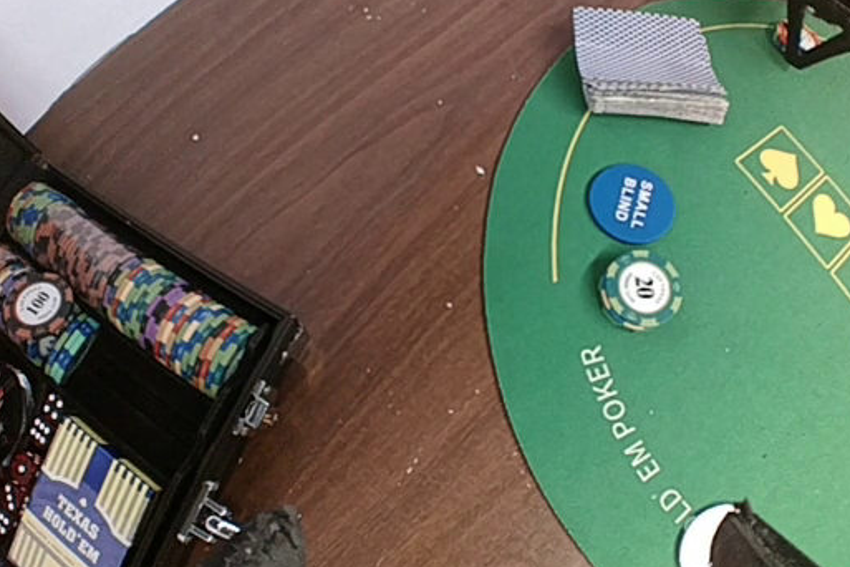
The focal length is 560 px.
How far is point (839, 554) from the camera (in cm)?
23.3
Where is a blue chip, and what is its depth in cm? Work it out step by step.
Pixel: (632, 203)
Edge pixels: (591, 184), (671, 224)
Apparent size = √((671 − 591)² + (224 − 184)²) = 89 px
Actual size ≈ 4.9 cm
Distance = focal length × actual size / apparent size = 560 × 4.9 / 89 = 30.8 cm
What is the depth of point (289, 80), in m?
0.323
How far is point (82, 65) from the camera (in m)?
0.315
